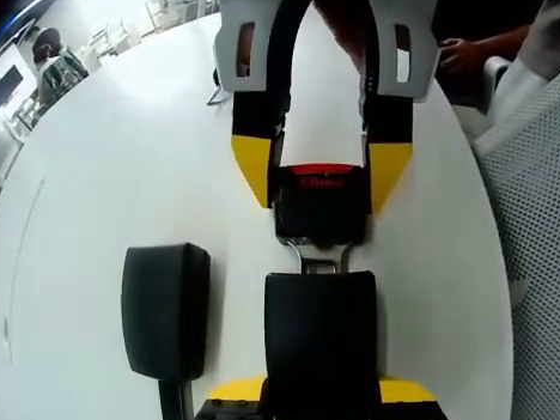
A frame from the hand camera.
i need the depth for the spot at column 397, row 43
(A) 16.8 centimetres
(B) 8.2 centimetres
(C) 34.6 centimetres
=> B
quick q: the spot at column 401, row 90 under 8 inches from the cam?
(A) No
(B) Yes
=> B
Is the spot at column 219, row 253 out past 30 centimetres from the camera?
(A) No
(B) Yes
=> A
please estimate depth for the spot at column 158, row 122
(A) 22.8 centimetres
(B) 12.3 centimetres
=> A
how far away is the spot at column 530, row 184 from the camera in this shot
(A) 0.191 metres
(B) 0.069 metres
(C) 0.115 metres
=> C
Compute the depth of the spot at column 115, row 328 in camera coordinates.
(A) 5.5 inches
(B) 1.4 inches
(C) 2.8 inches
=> A
